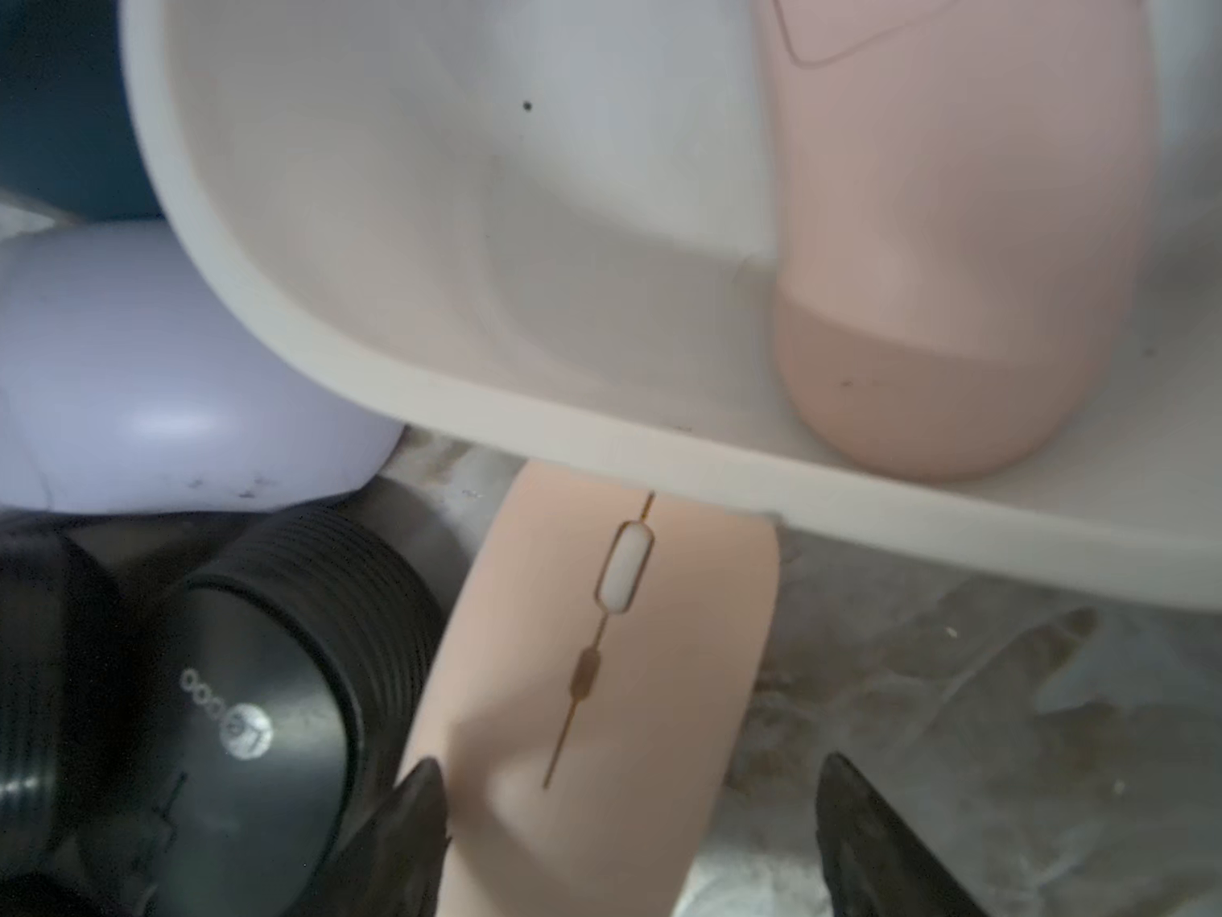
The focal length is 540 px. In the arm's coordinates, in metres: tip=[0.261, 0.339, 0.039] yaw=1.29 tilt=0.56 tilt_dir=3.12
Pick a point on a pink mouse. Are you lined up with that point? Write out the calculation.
Pink mouse: pixel (593, 711)
Spot straight below the gripper: (638, 789)
Error right in the image ≈ -0.007 m
Error up in the image ≈ 0.014 m
Image right, in the arm's axes = (cos(yaw), sin(yaw)) = (cos(1.29), sin(1.29)) = (0.277, 0.961)
Image up, in the arm's axes = (-sin(yaw), cos(yaw)) = (-0.961, 0.277)
Move = error right × image right + error up × image up = -0.007 × (0.277, 0.961) + 0.014 × (-0.961, 0.277) = (-0.015, -0.003) m
New position = tip + move = (0.261, 0.339) + (-0.015, -0.003) = (0.246, 0.336) m
Length of the move = √((-0.015)² + (-0.003)²) = 0.015 m
Lined up (within 0.02 m)? 0.015 < 0.02, so yes
